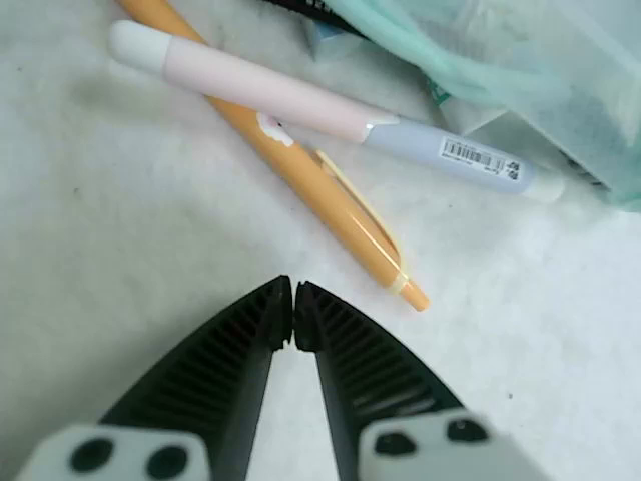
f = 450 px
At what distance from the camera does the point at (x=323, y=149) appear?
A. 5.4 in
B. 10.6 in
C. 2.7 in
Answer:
A
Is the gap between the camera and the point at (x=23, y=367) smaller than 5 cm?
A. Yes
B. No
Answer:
B
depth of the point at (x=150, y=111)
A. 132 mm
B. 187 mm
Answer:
A
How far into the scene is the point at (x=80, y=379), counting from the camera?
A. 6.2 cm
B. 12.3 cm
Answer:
B
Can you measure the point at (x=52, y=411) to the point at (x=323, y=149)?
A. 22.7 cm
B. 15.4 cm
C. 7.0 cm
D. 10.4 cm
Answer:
D
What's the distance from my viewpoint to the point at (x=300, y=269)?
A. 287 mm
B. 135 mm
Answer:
B
